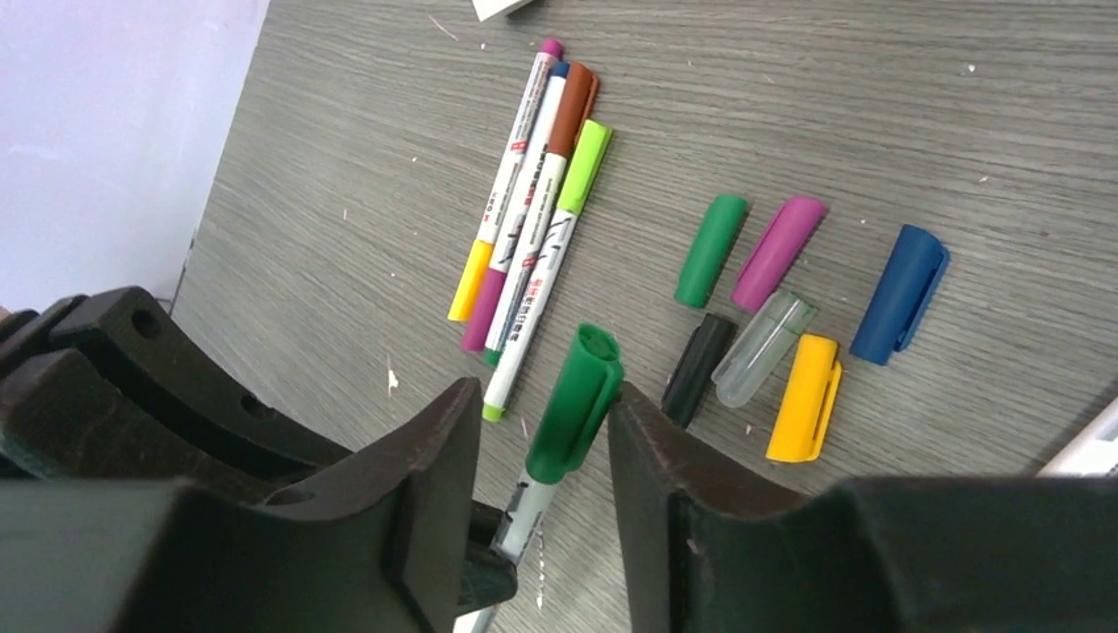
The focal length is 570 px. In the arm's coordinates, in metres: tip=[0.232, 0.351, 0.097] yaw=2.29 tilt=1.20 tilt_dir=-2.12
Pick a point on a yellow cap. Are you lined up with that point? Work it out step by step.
Yellow cap: pixel (816, 368)
Spot straight below the gripper: (676, 410)
Gap right in the image ≈ 0.052 m
Gap up in the image ≈ 0.011 m
Image right, in the arm's axes = (cos(yaw), sin(yaw)) = (cos(2.29), sin(2.29)) = (-0.659, 0.752)
Image up, in the arm's axes = (-sin(yaw), cos(yaw)) = (-0.752, -0.659)
Move = gap right × image right + gap up × image up = 0.052 × (-0.659, 0.752) + 0.011 × (-0.752, -0.659) = (-0.043, 0.032) m
Goal = tip + move = (0.232, 0.351) + (-0.043, 0.032) = (0.189, 0.383) m
Distance to move = √((-0.043)² + 0.032²) = 0.054 m
Lined up (within 0.02 m)? 0.054 ≥ 0.02, so no
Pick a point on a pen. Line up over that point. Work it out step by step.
Pen: pixel (549, 53)
Spot straight below the gripper: (676, 410)
Gap right in the image ≈ -0.047 m
Gap up in the image ≈ 0.166 m
Image right, in the arm's axes = (cos(yaw), sin(yaw)) = (cos(2.29), sin(2.29)) = (-0.659, 0.752)
Image up, in the arm's axes = (-sin(yaw), cos(yaw)) = (-0.752, -0.659)
Move = gap right × image right + gap up × image up = -0.047 × (-0.659, 0.752) + 0.166 × (-0.752, -0.659) = (-0.094, -0.145) m
Goal = tip + move = (0.232, 0.351) + (-0.094, -0.145) = (0.138, 0.206) m
Distance to move = √((-0.094)² + (-0.145)²) = 0.173 m
Lined up already (within 0.02 m)? 0.173 ≥ 0.02, so no
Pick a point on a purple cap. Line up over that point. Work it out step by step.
Purple cap: pixel (798, 218)
Spot straight below the gripper: (676, 410)
Gap right in the image ≈ 0.052 m
Gap up in the image ≈ 0.059 m
Image right, in the arm's axes = (cos(yaw), sin(yaw)) = (cos(2.29), sin(2.29)) = (-0.659, 0.752)
Image up, in the arm's axes = (-sin(yaw), cos(yaw)) = (-0.752, -0.659)
Move = gap right × image right + gap up × image up = 0.052 × (-0.659, 0.752) + 0.059 × (-0.752, -0.659) = (-0.079, 0.000) m
Goal = tip + move = (0.232, 0.351) + (-0.079, 0.000) = (0.153, 0.351) m
Distance to move = √((-0.079)² + 0.000²) = 0.079 m
Lined up already (within 0.02 m)? 0.079 ≥ 0.02, so no
